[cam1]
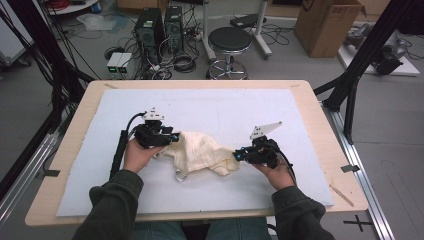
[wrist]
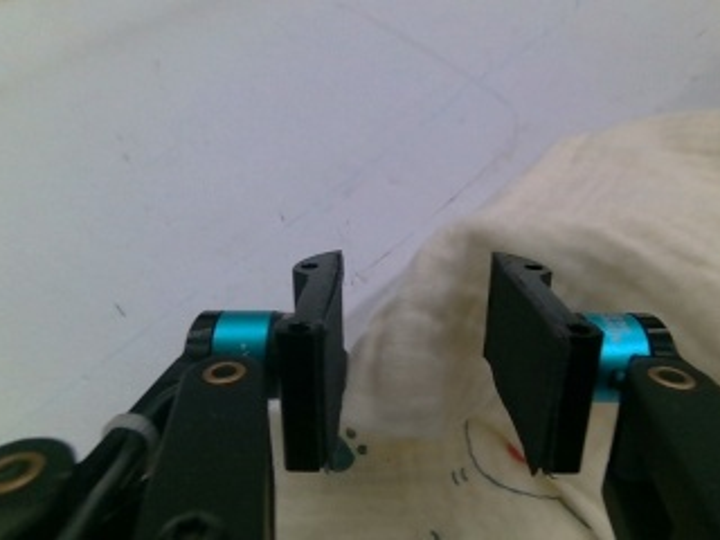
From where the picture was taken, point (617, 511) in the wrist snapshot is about 0.069 metres away.
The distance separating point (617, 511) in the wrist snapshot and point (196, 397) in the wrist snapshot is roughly 0.062 metres.
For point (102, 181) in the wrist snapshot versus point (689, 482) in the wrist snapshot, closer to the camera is point (689, 482) in the wrist snapshot.
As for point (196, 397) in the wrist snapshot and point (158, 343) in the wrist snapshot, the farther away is point (158, 343) in the wrist snapshot.
